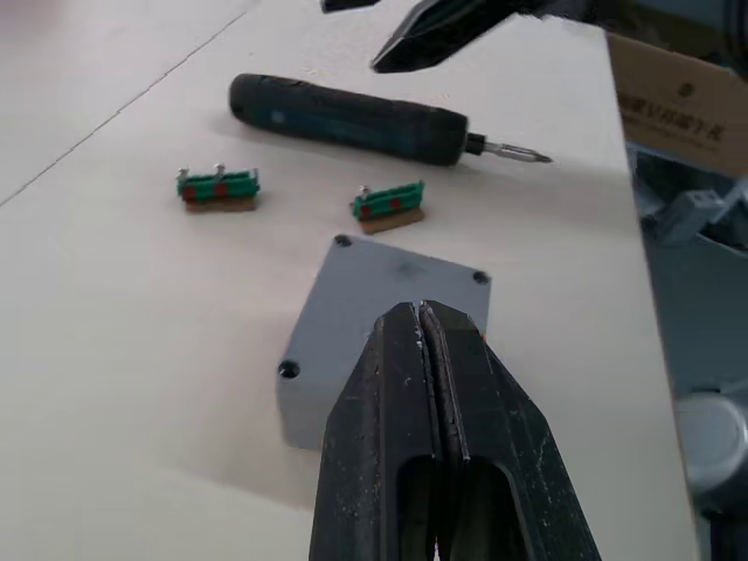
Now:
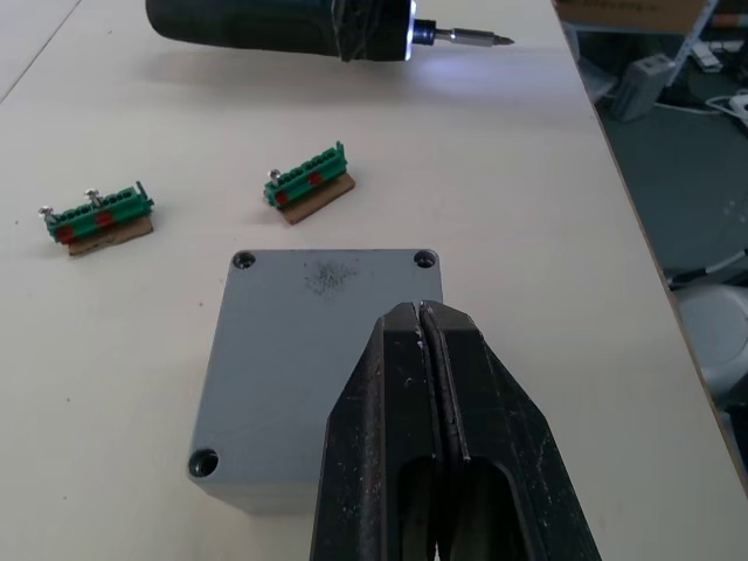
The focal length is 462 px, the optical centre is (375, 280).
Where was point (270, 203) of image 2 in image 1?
[354, 214]
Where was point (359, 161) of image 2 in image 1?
[429, 203]
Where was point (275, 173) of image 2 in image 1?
[366, 190]
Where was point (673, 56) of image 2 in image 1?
[723, 196]
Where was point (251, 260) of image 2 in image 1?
[349, 243]
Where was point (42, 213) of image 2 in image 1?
[180, 172]
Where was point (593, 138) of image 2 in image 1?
[631, 234]
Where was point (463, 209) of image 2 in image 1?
[510, 260]
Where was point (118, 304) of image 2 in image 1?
[216, 257]
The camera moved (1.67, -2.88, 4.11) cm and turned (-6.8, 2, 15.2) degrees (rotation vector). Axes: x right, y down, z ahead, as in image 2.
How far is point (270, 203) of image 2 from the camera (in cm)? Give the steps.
Same point in image 1: (354, 214)
Lens distortion: small
With the camera's turn undone = (354, 214) rotated by (6.8, -2, -15.2) degrees = (313, 167)
Shift in x = 313 - 270 = 43 px
Pixels from centre = 313 - 375 = -62 px
Depth = (focal length · move right - pixels from centre · move ahead) / shift = (462 · 1.67 - (-62) · 4.11) / 43 = (771.54 - (-254.82)) / 43 = 1026.36 / 43 = 23.9 cm
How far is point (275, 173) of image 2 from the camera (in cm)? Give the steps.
Same point in image 1: (366, 190)
Lens distortion: small
With the camera's turn undone = (366, 190) rotated by (6.8, -2, -15.2) degrees = (318, 140)
Shift in x = 318 - 275 = 43 px
Pixels from centre = 318 - 375 = -57 px
Depth = (focal length · move right - pixels from centre · move ahead) / shift = (462 · 1.67 - (-57) · 4.11) / 43 = (771.54 - (-234.27)) / 43 = 1005.81 / 43 = 23.4 cm
